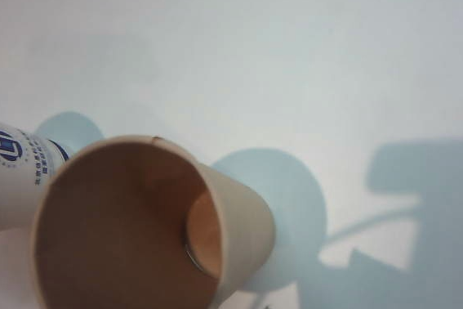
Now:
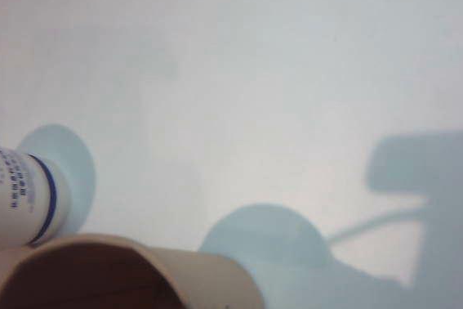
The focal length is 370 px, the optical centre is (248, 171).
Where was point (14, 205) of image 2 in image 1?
[37, 182]
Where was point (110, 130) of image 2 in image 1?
[123, 116]
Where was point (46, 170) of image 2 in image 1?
[64, 154]
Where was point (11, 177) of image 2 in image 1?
[35, 157]
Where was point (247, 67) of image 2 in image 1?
[250, 57]
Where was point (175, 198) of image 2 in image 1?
hidden
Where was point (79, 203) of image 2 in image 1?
hidden
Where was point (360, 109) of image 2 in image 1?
[351, 93]
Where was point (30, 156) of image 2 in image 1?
[48, 140]
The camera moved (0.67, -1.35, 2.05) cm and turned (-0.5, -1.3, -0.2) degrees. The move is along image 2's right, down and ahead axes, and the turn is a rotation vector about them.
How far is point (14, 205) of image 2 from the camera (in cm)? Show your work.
Match in image 1: (37, 182)
Lens distortion: small
Without the rotation = (37, 182) rotated by (0.5, 1.3, 0.2) degrees = (48, 178)
Disparity in x = 48 - 14 = 34 px
Pixels from centre = 48 - 248 = -200 px
Depth = (focal length × move right - pixels from centre × move ahead) / disparity = (370 × 0.67 - (-200) × 2.05) / 34 = (247.9 - (-410)) / 34 = 657.9 / 34 = 19.3 cm
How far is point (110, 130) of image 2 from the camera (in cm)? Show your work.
Match in image 1: (123, 116)
Lens distortion: small
Without the rotation = (123, 116) rotated by (0.5, 1.3, 0.2) degrees = (132, 113)
Disparity in x = 132 - 110 = 22 px
Pixels from centre = 132 - 248 = -116 px
Depth = (focal length × move right - pixels from centre × move ahead) / disparity = (370 × 0.67 - (-116) × 2.05) / 22 = (247.9 - (-237.8)) / 22 = 485.7 / 22 = 22.1 cm
